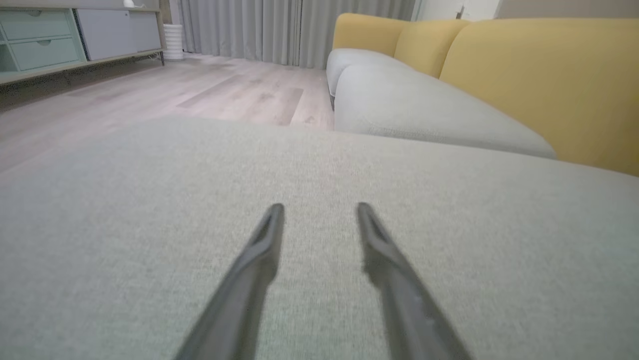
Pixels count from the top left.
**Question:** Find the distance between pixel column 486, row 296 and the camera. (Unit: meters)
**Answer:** Roughly 0.169 meters.

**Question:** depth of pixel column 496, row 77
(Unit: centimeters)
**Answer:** Roughly 97.7 centimeters from the viewpoint.

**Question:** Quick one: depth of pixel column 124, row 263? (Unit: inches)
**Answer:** It's roughly 6.5 inches from the lens.

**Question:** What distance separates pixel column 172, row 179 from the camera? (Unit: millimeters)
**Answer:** Roughly 245 millimeters from the viewpoint.

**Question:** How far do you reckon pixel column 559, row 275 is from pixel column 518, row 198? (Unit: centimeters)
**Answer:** approx 11.0 centimeters

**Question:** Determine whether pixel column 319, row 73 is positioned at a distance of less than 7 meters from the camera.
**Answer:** yes

